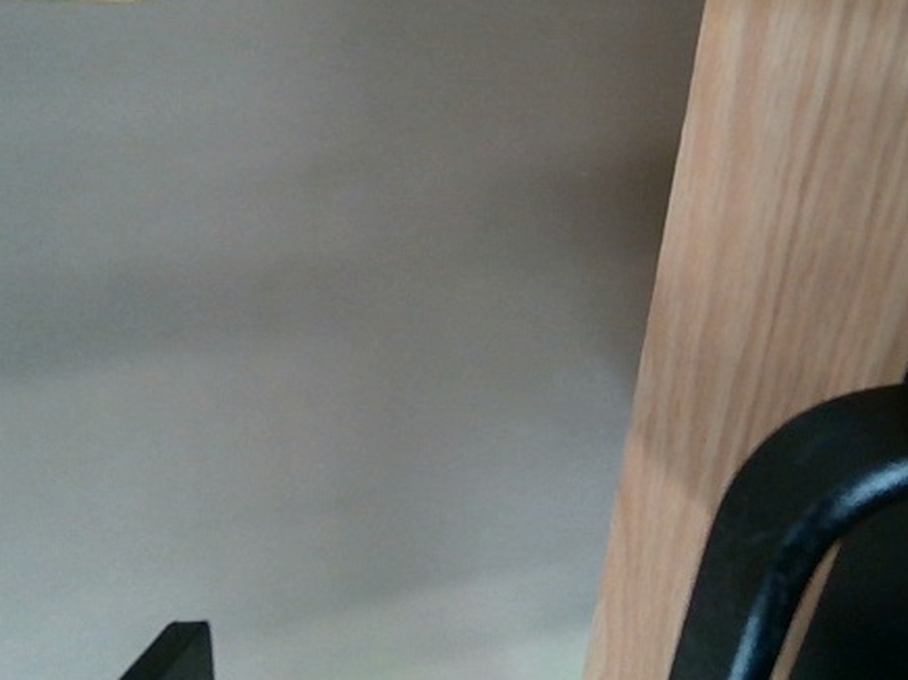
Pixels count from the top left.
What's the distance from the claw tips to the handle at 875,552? approx. 0.081 meters
